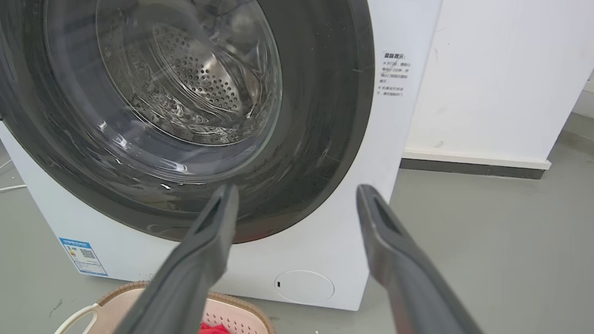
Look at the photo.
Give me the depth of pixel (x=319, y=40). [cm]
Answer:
29.1 cm
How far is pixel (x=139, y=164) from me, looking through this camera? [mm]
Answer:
443 mm
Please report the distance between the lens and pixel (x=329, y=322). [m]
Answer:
0.600 m
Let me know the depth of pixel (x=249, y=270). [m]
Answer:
0.560 m
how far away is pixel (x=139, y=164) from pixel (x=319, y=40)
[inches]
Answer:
12.5 in
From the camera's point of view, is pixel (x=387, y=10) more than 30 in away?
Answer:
No
